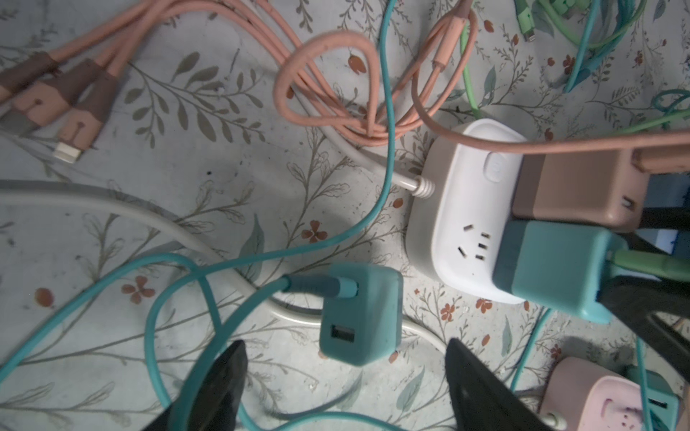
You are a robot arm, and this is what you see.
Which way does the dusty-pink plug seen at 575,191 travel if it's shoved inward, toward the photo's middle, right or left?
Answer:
left
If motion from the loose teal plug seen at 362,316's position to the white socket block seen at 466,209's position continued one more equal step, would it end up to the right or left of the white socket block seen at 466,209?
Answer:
right
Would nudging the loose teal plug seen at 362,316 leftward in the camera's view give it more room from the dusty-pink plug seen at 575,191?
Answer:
yes
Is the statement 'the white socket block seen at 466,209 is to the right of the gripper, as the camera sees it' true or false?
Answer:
true
